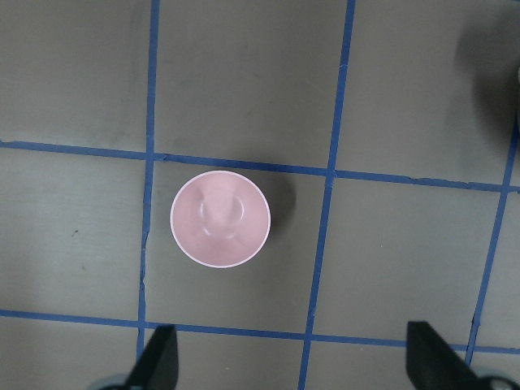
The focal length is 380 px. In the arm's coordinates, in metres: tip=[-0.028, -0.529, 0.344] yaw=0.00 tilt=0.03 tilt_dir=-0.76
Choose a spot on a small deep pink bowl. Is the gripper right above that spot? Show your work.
Small deep pink bowl: at (219, 215)
Spot straight below the gripper: (267, 212)
Offset right in the picture ~ -0.062 m
Offset up in the picture ~ -0.011 m
Picture right, in the arm's axes = (cos(yaw), sin(yaw)) = (cos(0.00), sin(0.00)) = (1.000, 0.000)
Picture up, in the arm's axes = (-sin(yaw), cos(yaw)) = (0.000, 1.000)
Move = offset right * picture right + offset up * picture up = -0.062 * (1.000, 0.000) + (-0.011) * (0.000, 1.000) = (-0.062, -0.011) m
New position = tip + move = (-0.028, -0.529) + (-0.062, -0.011) = (-0.090, -0.540) m
Distance to move = sqrt((-0.062)**2 + (-0.011)**2) = 0.063 m
Lined up (within 0.02 m)? 0.063 >= 0.02, so no
